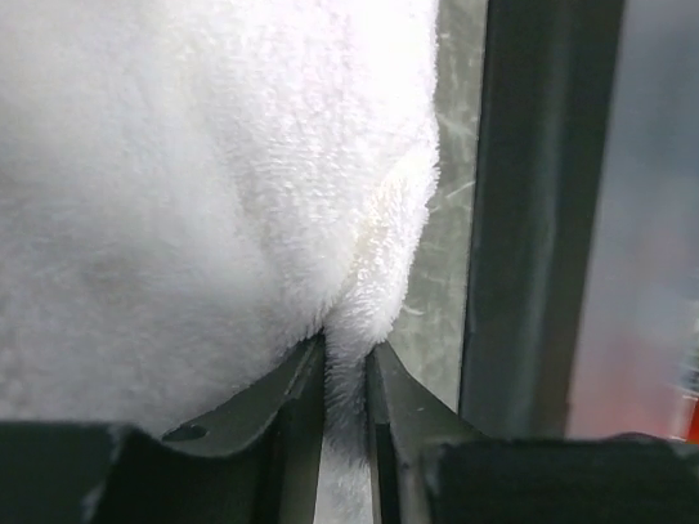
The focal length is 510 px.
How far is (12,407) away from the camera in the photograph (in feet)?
0.287

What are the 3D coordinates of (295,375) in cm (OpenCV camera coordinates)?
(-1.1, 2.4, 10.5)

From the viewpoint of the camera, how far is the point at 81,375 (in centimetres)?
9.5

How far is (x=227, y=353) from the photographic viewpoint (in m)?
0.114

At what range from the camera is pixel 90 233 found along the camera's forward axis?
94mm

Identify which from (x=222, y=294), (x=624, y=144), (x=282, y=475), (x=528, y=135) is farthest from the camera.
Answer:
(x=624, y=144)

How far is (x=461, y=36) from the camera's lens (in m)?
0.181

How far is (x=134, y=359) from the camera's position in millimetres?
101

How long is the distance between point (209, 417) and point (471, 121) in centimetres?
15.5

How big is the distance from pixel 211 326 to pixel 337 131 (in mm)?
53

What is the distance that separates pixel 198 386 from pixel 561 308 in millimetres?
232

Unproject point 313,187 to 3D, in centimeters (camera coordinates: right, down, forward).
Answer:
(-0.8, -1.7, 11.8)

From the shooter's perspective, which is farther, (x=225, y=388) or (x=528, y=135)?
(x=528, y=135)

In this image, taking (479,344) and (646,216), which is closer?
(479,344)

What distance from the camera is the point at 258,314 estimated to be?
4.62 inches

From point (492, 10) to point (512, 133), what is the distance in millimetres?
49

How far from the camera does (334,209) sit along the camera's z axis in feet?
0.394

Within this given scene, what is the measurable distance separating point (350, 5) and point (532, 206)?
5.87 inches

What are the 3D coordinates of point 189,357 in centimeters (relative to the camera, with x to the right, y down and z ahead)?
(-3.4, 2.0, 10.8)

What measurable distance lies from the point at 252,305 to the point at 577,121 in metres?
0.205

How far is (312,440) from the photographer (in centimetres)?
10.2

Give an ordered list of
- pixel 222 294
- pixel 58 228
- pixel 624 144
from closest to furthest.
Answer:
pixel 58 228 < pixel 222 294 < pixel 624 144

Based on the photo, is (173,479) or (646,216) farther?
(646,216)
